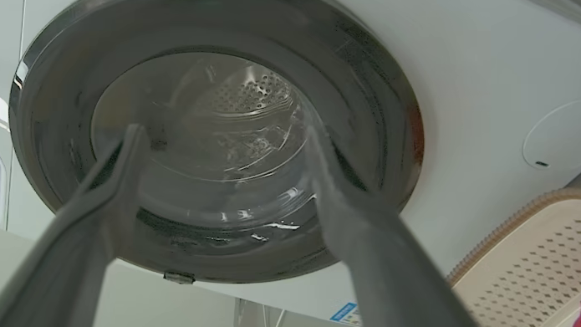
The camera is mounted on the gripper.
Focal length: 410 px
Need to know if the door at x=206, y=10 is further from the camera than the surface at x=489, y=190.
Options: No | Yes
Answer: No
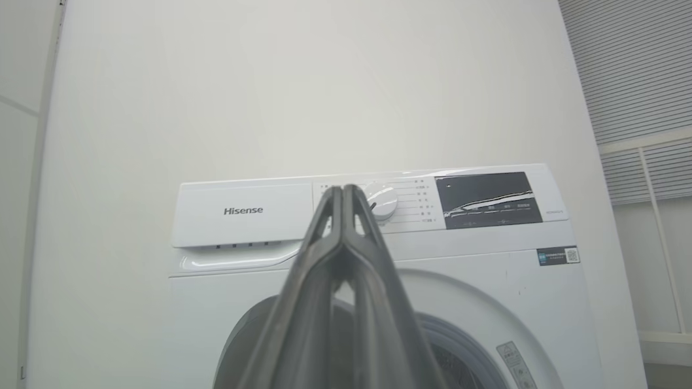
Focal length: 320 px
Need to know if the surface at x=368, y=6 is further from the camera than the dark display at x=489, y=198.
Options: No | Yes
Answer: Yes
